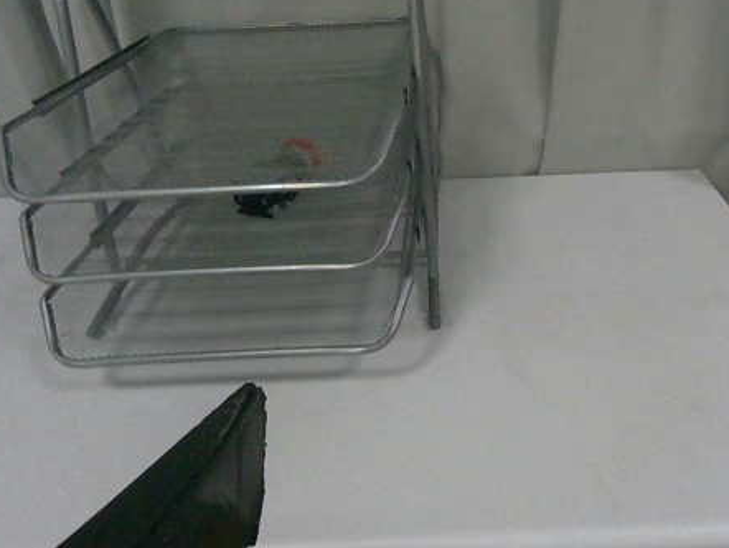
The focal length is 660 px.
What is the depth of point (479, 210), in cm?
69.4
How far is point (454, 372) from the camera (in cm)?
48.9
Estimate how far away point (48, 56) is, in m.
0.66
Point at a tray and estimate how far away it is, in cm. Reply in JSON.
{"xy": [195, 111], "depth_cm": 68.8}
